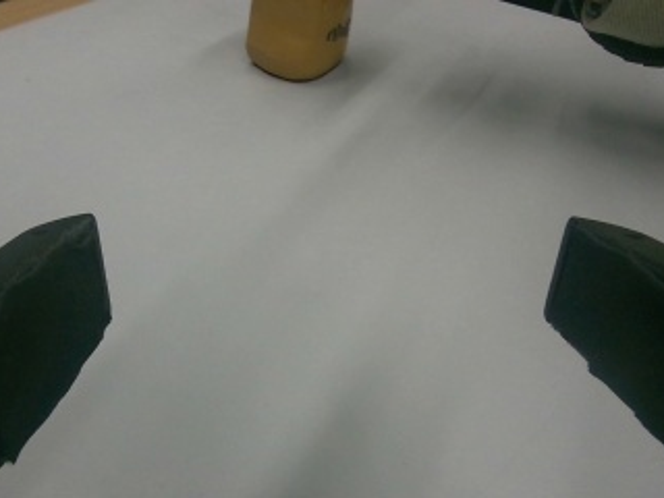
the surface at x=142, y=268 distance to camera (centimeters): 20.9
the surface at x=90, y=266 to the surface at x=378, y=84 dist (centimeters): 32.3
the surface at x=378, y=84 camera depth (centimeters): 36.0
